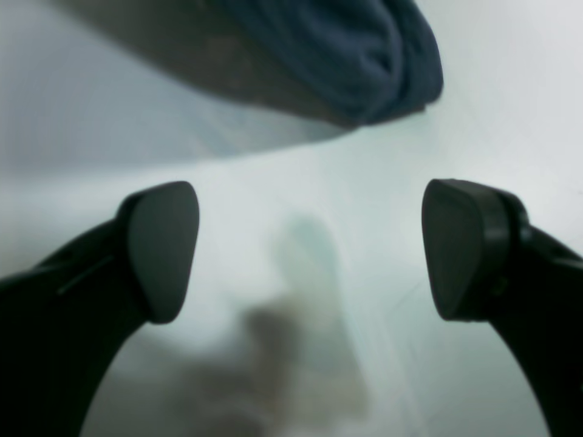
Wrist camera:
Tell me the distance between the camera and the surface at (147,359). (in mm) Roughly is fine. Number only.
Answer: 170
how far is the surface at (444,209) from the surface at (172,178) in real life
(in mm) Roughly is fine. Number only.
Answer: 159
Quick one: depth of the surface at (444,209) (mm)? Roughly is fine. Number only.
Answer: 84
How far do you reckon the surface at (46,172) is from the surface at (443,261) (mm)? Roughly is fine. Number only.
Answer: 221
Give the depth of the surface at (172,178) relative to the camera. (in mm) Roughly is fine. Number only.
Answer: 198
depth check: the surface at (46,172) vs the surface at (379,354), which is farther
Answer: surface at (46,172)
